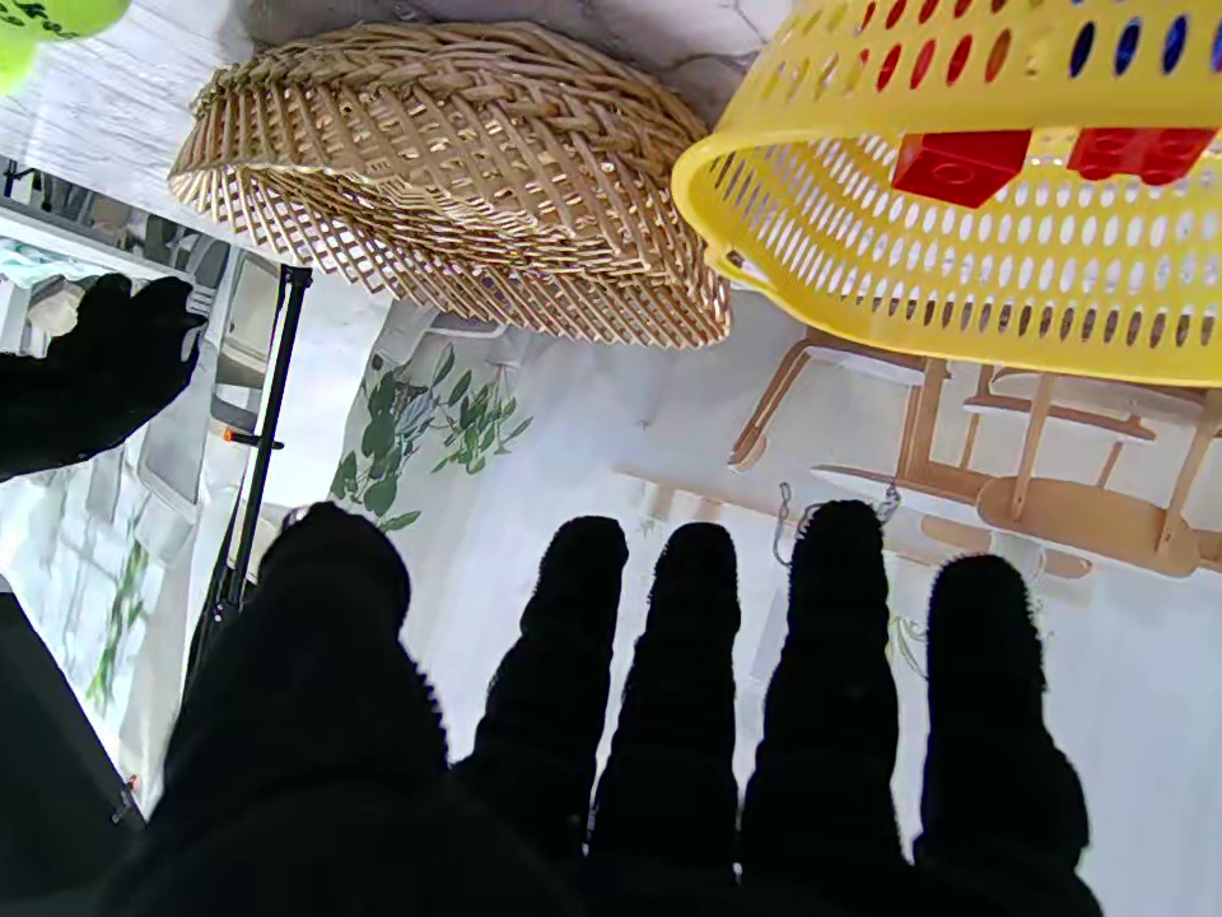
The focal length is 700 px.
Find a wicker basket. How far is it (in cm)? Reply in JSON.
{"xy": [441, 157], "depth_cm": 23.0}
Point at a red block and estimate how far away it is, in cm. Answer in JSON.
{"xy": [956, 167], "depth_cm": 21.7}
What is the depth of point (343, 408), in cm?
115.2
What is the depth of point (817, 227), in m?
0.249
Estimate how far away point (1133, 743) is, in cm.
58.9
